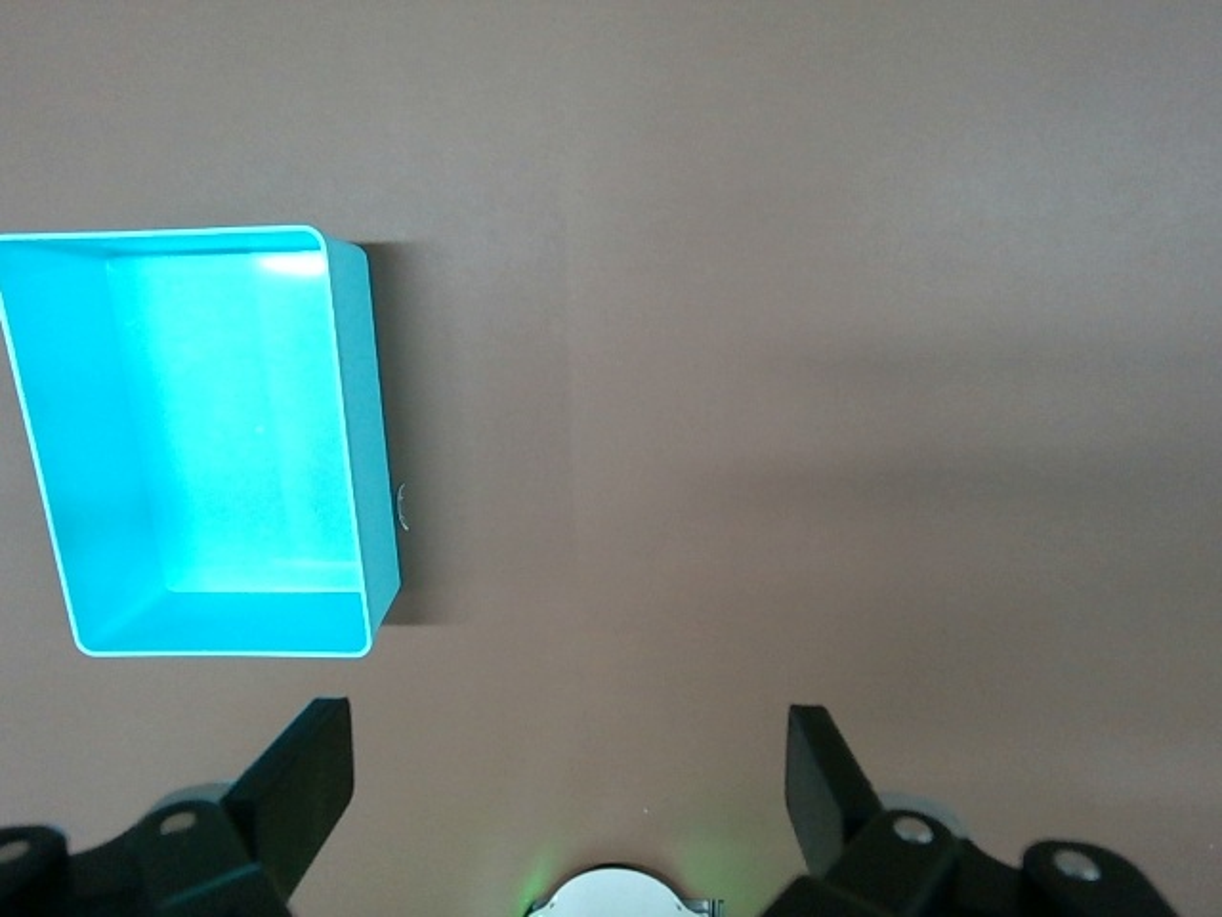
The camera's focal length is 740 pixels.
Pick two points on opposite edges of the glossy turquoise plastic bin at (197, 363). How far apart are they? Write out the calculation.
Real span ≈ 25.3 cm
Opposite edges: (36, 457), (382, 428)
Span in the image = √((382 − 36)² + (457 − 428)²) = 347 px
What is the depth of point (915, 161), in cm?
56.1
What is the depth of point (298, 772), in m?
0.127
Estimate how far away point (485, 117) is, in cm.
56.5
